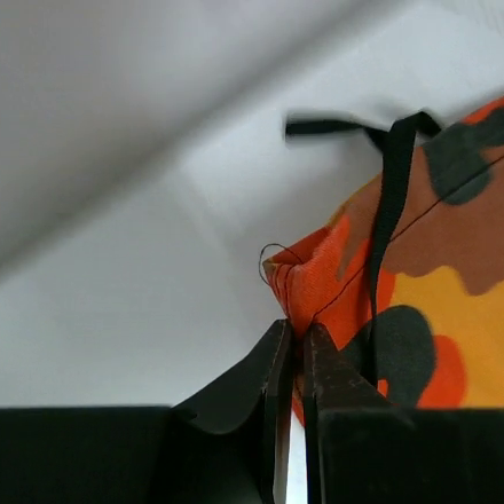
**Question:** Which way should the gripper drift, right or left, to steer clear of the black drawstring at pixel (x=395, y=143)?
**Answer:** Left.

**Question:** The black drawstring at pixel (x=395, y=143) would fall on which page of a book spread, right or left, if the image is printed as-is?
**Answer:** Right.

